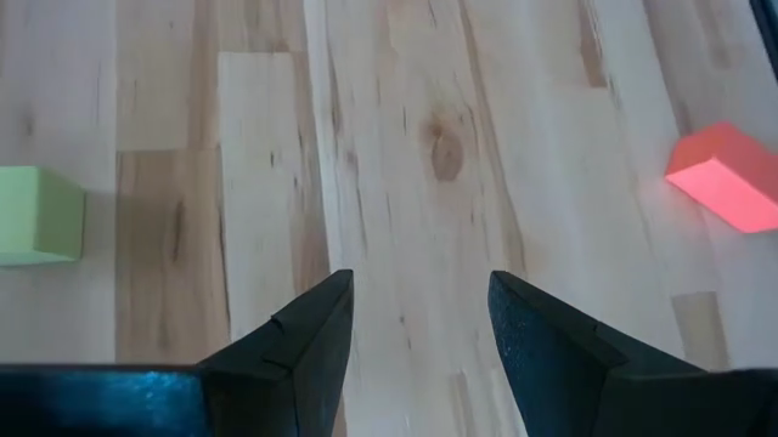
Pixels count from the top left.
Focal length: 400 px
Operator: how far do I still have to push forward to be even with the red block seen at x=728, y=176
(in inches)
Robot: approx. 4.1 in
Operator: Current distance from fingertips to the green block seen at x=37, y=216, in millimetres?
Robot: approx. 136 mm
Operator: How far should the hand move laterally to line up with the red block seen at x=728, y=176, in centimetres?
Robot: right: 16.6 cm
